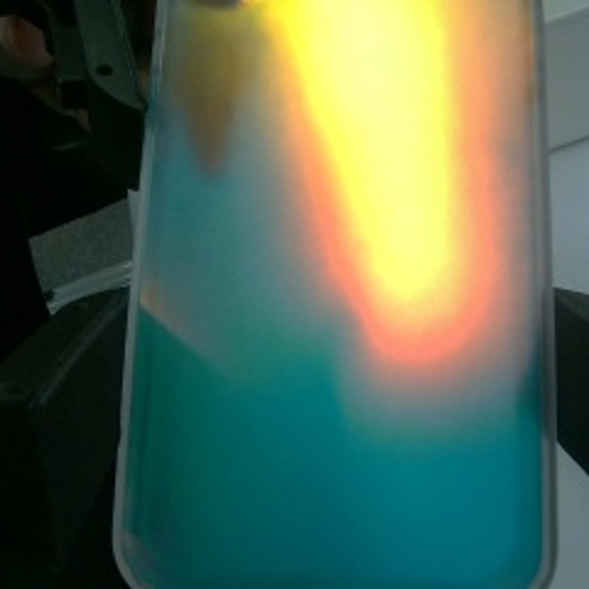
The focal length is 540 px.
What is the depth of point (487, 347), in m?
0.081
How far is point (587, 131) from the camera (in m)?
0.338
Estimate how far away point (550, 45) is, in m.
0.286
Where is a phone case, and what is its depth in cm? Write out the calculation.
Location: (334, 452)
Edges: (133, 294), (548, 294)
Span in the image = 548 - 133 = 415 px
Physical span ~ 6.4 cm
Distance from the camera = focal length * physical span / span in the image = 540 * 6.4 / 415 = 8.3 cm
